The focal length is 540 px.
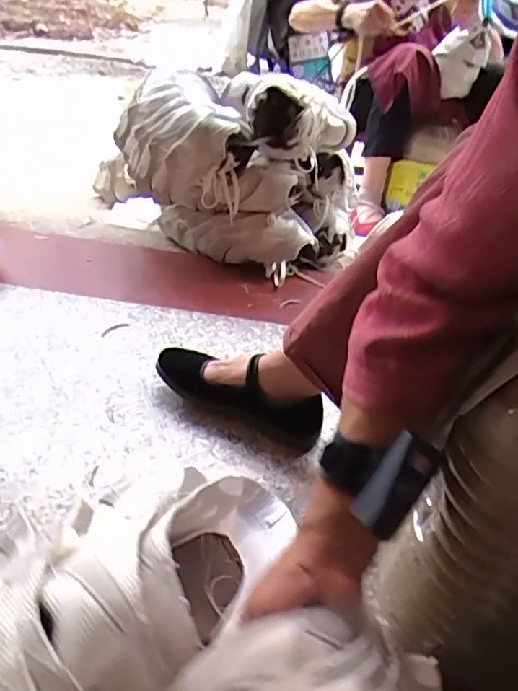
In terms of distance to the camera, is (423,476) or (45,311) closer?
(423,476)

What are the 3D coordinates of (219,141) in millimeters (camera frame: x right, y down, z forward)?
(-68, -355, 931)

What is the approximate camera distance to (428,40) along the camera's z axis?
5.471 feet

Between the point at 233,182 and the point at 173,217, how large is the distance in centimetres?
20.6

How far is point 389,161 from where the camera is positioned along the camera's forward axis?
1.505 metres

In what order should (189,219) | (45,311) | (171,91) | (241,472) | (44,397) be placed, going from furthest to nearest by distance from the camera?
(189,219), (171,91), (45,311), (44,397), (241,472)

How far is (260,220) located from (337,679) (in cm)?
85.9

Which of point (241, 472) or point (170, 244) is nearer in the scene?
point (241, 472)

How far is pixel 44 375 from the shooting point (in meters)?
0.771

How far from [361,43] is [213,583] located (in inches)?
61.45

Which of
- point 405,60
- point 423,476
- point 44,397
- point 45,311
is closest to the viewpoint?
point 423,476

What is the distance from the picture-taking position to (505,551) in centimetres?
37.4

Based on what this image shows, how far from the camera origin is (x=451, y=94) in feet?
4.646

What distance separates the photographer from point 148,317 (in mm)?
920

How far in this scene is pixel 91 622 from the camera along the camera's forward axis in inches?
14.22

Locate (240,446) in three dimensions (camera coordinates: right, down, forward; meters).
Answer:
(-0.024, 0.130, 0.694)

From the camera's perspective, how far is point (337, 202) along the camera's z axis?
3.896ft

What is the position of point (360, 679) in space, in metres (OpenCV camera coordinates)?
(0.062, 0.206, 0.329)

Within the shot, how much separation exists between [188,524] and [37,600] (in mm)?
160

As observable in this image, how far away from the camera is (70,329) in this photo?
85.6 cm

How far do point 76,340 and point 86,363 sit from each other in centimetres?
5.7

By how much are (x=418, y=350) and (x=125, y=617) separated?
27.1 cm

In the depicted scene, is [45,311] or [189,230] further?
[189,230]
